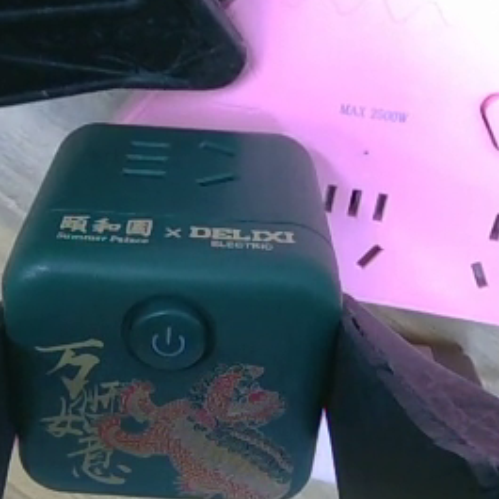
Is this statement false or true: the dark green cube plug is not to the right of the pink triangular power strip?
True.
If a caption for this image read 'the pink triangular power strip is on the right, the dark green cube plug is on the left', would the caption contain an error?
No.
